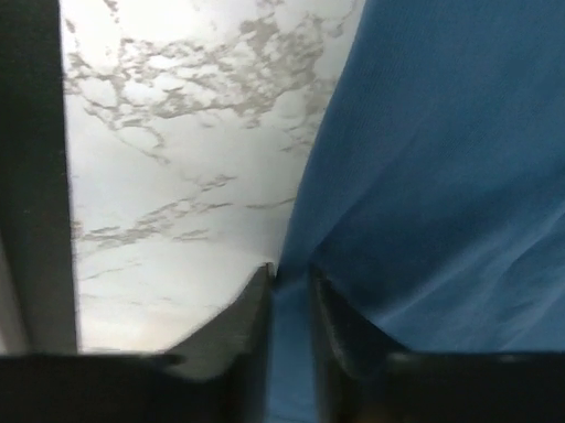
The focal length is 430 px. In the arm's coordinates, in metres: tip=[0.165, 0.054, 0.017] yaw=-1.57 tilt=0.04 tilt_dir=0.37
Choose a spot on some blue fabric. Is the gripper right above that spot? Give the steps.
Blue fabric: pixel (471, 206)
Going straight down, the gripper lands at: (289, 276)
Gap right in the image ≈ 0.054 m
Gap up in the image ≈ 0.034 m
Image right, in the arm's axes = (cos(yaw), sin(yaw)) = (cos(-1.57), sin(-1.57)) = (0.001, -1.000)
Image up, in the arm's axes = (-sin(yaw), cos(yaw)) = (1.000, 0.001)
Move = gap right × image right + gap up × image up = 0.054 × (0.001, -1.000) + 0.034 × (1.000, 0.001) = (0.034, -0.054) m
Target = tip + move = (0.165, 0.054) + (0.034, -0.054) = (0.199, 0.000) m
Distance to move = √(0.034² + (-0.054)²) = 0.064 m
Lined up (within 0.02 m)? 0.064 ≥ 0.02, so no
